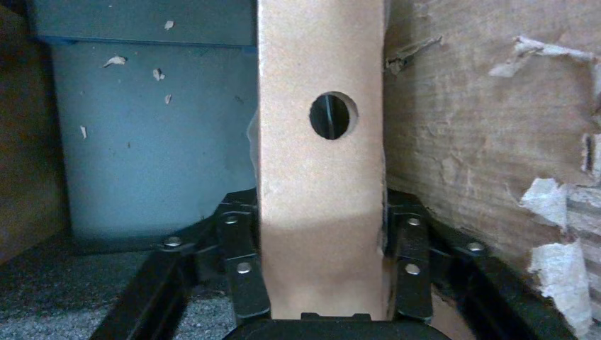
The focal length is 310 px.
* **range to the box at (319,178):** 0.119 m
